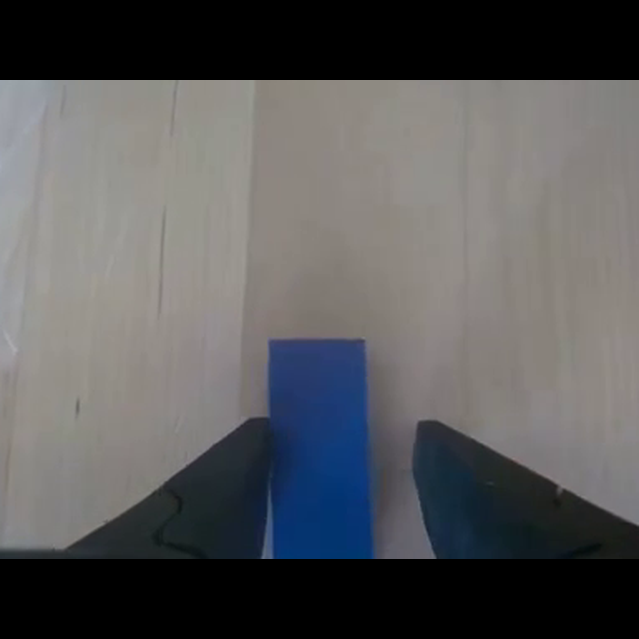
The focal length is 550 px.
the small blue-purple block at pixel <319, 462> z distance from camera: 3.9 in
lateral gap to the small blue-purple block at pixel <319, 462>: Left 0.2 in
